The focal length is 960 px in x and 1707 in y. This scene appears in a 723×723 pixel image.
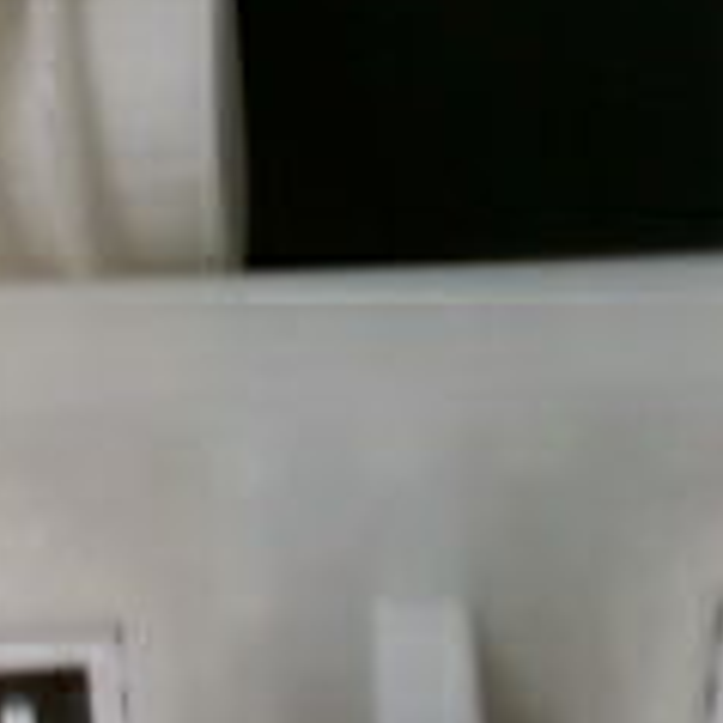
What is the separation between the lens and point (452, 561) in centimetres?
7.1

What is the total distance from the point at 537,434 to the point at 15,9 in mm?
54

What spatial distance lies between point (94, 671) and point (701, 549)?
0.151ft

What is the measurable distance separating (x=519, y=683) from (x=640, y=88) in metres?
0.067

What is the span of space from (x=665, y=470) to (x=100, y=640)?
0.042m

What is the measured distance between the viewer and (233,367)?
69mm

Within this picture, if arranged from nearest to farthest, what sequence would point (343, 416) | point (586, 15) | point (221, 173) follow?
1. point (343, 416)
2. point (221, 173)
3. point (586, 15)

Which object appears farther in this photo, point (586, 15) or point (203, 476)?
point (586, 15)

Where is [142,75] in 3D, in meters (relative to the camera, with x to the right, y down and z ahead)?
(-0.020, -0.015, 0.089)

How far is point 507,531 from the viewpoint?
7.1 cm

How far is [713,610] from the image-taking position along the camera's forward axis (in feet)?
0.239

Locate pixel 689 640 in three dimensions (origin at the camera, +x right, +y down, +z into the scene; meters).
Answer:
(0.025, 0.012, 0.074)

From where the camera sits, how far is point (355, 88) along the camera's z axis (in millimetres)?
127

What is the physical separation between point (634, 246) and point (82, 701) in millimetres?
86

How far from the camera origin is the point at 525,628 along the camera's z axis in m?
0.073

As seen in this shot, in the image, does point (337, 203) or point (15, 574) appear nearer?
point (15, 574)

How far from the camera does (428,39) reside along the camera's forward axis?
0.411 ft

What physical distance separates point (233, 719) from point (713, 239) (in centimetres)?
8.5

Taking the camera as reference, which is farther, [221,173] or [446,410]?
[221,173]

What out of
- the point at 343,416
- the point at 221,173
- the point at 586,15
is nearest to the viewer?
the point at 343,416

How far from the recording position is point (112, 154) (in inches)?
3.50

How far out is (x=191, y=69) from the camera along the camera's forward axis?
0.089 meters

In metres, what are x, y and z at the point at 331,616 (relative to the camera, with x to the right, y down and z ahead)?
(-0.002, 0.011, 0.072)
